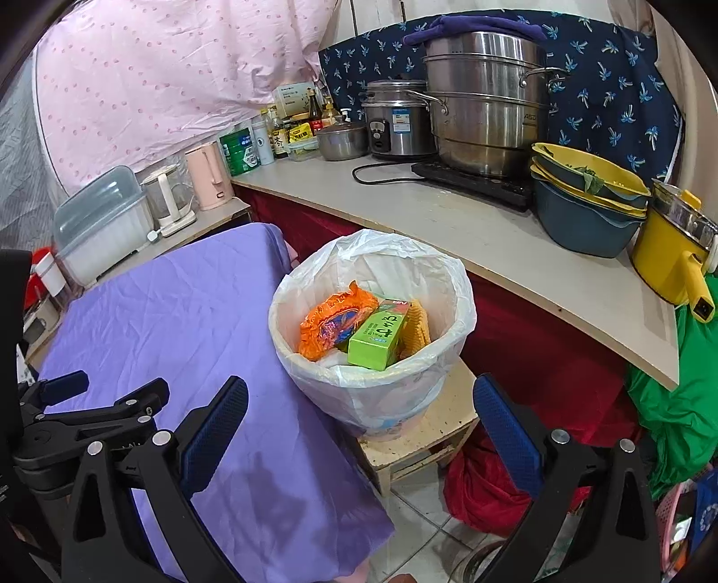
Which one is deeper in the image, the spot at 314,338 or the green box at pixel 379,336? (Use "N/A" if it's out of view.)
The spot at 314,338
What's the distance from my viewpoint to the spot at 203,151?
Around 73.2 cm
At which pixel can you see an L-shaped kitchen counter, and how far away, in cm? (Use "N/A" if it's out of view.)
494,232, 40.9 cm
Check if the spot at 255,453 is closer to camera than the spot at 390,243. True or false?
True
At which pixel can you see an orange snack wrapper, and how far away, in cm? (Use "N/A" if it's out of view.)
334,320, 39.7 cm
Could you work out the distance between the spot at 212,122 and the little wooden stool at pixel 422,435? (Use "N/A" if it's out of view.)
Around 128.6 cm
